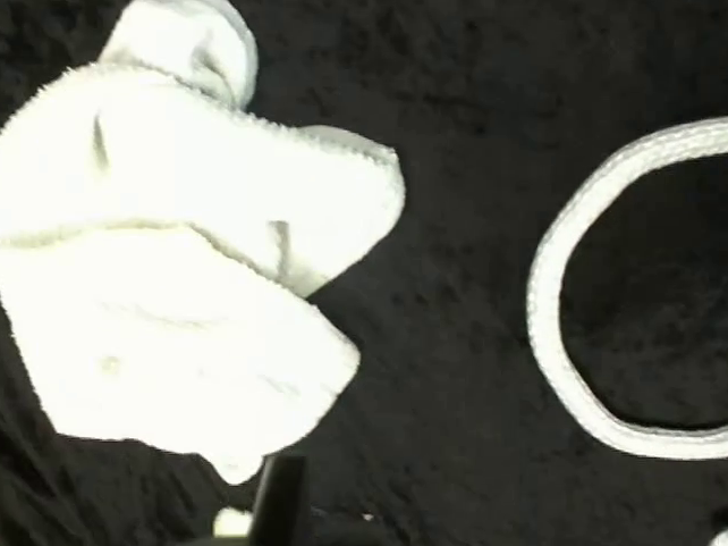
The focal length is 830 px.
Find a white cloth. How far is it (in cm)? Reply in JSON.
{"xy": [170, 213], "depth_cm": 34.7}
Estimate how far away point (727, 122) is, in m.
0.320
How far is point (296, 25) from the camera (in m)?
0.345
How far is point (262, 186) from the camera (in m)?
0.341
